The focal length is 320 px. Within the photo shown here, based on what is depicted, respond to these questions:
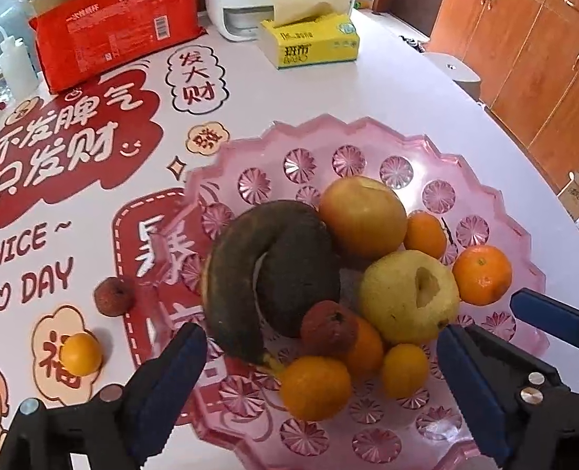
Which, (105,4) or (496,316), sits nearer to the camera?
(496,316)

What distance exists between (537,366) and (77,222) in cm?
36.9

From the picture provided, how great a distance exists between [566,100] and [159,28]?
5.630 ft

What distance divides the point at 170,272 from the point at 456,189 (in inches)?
9.16

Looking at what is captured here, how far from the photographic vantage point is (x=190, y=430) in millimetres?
191

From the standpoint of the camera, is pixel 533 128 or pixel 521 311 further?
pixel 533 128

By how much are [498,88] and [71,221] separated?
201.7cm

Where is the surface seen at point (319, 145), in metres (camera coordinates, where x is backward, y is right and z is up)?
(-0.265, 0.025, 0.076)

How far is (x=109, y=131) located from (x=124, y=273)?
8.18 inches

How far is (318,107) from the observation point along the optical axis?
0.383 meters

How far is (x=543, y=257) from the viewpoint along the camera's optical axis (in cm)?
28.0

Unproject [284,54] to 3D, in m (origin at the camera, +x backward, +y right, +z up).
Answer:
(-0.408, -0.012, 0.256)

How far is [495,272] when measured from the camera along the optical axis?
18.8 cm

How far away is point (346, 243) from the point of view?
22.0 cm

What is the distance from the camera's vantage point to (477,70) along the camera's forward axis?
1.527 m

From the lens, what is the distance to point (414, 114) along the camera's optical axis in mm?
391

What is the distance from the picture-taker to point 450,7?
1491 millimetres

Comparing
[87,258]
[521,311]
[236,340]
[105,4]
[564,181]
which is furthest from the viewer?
[564,181]

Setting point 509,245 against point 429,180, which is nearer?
point 509,245

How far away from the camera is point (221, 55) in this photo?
45.4 cm

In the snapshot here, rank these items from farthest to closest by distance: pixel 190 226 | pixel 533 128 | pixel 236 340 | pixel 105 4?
1. pixel 533 128
2. pixel 105 4
3. pixel 190 226
4. pixel 236 340

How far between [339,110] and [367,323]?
0.283m

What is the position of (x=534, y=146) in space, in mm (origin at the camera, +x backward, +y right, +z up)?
(-1338, 1321, 501)
